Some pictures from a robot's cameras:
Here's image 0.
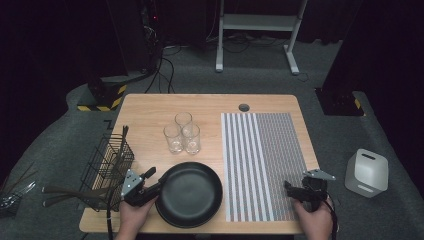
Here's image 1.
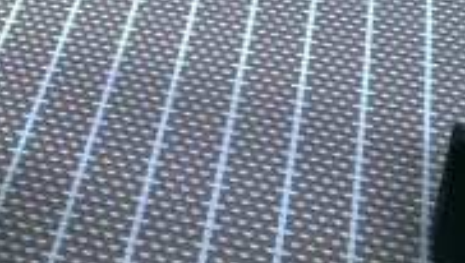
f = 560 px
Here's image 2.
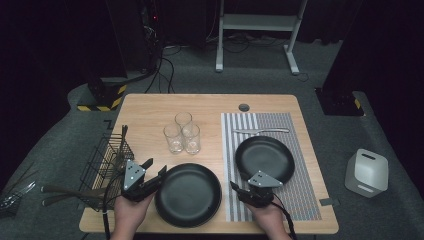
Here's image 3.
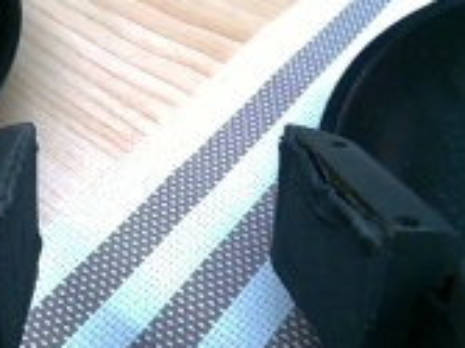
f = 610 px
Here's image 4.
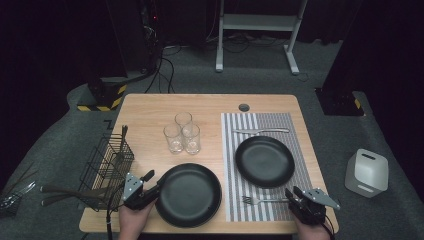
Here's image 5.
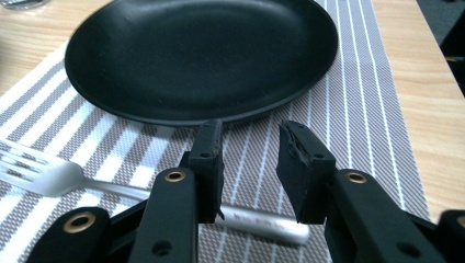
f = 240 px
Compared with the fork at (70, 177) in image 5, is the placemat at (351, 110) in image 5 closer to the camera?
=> Nope.
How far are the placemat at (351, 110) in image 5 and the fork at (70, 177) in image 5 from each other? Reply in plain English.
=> My estimate is 18.8 cm.
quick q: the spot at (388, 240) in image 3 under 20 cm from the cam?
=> Yep.
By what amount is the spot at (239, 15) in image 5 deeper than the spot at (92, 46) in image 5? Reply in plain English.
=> Approximately 4.6 cm.
